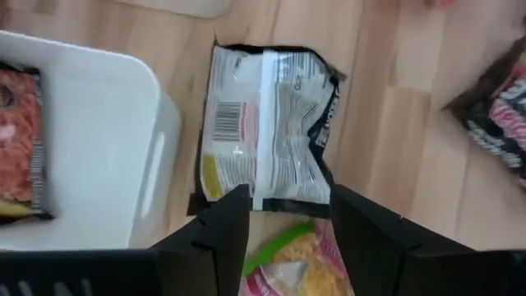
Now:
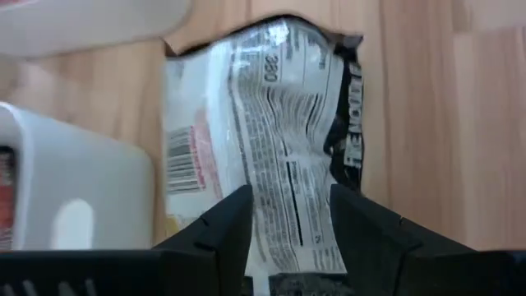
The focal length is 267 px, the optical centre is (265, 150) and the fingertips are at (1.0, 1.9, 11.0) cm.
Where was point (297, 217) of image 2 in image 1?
[294, 168]
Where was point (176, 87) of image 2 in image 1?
[232, 72]
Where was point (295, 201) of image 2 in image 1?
[293, 159]
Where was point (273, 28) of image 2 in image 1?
[302, 56]
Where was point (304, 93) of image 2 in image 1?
[309, 100]
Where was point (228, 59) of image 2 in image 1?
[276, 68]
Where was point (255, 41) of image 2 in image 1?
[291, 61]
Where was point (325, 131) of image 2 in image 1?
[311, 123]
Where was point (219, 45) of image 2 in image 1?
[269, 55]
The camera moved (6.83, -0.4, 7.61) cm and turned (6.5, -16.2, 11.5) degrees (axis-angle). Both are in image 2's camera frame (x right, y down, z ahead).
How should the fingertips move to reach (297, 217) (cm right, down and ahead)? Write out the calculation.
In image 1: (294, 168)
Lens distortion: small
With the camera's turn undone = (294, 168) rotated by (-6.5, 16.2, -11.5) degrees = (382, 187)
Parallax in x = 382 - 297 = 85 px
Pixels from centre = 382 - 265 = 117 px
Depth = (focal length × move right - pixels from centre × move ahead) / parallax = (267 × 6.83 - 117 × 7.61) / 85 = (1823.61 - 890.37) / 85 = 933.24 / 85 = 11.0 cm
Right of the camera = (x - centre x) × depth / focal length = (297 - 265) × 11.0 / 267 = 1.3 cm
Down from the camera = (y - centre y) × depth / focal length = (217 - 150) × 11.0 / 267 = 2.8 cm
Offset = (right, down, depth) - fingertips = (1.3, 2.8, 11.0) - (1.0, 1.9, 11.0) = (0.3, 0.9, 0.0) cm
Between the fingers? yes
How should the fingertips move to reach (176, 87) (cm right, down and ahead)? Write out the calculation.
In image 1: (232, 72)
Lens distortion: small
With the camera's turn undone = (232, 72) rotated by (-6.5, 16.2, -11.5) degrees = (296, 104)
Parallax in x = 296 - 176 = 120 px
Pixels from centre = 296 - 265 = 31 px
Depth = (focal length × move right - pixels from centre × move ahead) / parallax = (267 × 6.83 - 31 × 7.61) / 120 = (1823.61 - 235.91) / 120 = 1587.7 / 120 = 13.2 cm
Right of the camera = (x - centre x) × depth / focal length = (176 - 265) × 13.2 / 267 = -4.4 cm
Down from the camera = (y - centre y) × depth / focal length = (87 - 150) × 13.2 / 267 = -3.1 cm
Offset = (right, down, depth) - fingertips = (-4.4, -3.1, 13.2) - (1.0, 1.9, 11.0) = (-5.4, -5.0, 2.2) cm
Between the fingers? no
